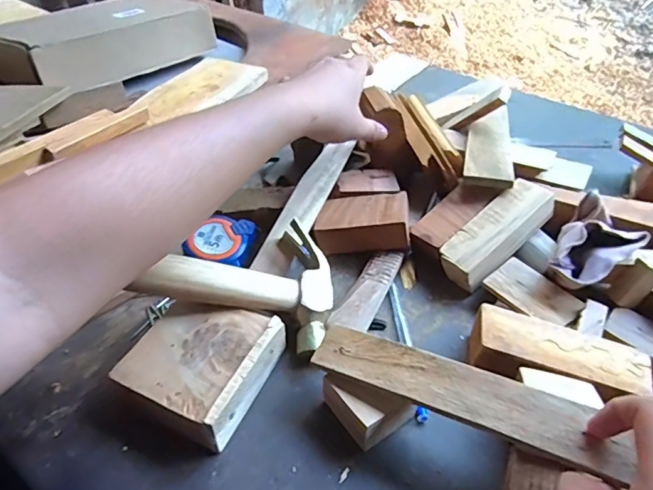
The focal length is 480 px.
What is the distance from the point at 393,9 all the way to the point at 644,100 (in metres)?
1.186

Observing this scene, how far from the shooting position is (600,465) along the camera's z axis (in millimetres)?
267

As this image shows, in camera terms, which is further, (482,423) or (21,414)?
(21,414)

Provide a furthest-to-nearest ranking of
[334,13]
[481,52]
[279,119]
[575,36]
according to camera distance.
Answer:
[575,36] → [481,52] → [334,13] → [279,119]

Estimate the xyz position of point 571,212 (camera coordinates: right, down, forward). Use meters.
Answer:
(0.237, -0.032, 0.462)

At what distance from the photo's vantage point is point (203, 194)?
1.046ft

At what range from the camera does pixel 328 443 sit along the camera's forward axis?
346mm

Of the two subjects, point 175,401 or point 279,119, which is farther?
point 279,119

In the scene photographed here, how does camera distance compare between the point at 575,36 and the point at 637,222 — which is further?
the point at 575,36

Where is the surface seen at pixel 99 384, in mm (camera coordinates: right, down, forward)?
(-180, 111, 379)

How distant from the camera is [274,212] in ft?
1.551

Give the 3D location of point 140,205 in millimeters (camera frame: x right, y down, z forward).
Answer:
(-107, -22, 274)

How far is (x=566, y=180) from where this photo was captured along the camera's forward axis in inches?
20.44

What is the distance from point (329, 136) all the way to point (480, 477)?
0.971 feet

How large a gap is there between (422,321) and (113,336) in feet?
0.887

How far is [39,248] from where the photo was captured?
0.767 feet

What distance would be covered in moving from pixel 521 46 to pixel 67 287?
8.407 ft

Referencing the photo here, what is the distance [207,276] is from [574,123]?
566mm

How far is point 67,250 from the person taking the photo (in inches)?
9.58

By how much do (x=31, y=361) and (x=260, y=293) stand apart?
174mm

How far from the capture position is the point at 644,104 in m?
2.093

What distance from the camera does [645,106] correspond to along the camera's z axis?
2081 mm

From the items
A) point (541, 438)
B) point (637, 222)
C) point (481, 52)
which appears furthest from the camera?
point (481, 52)
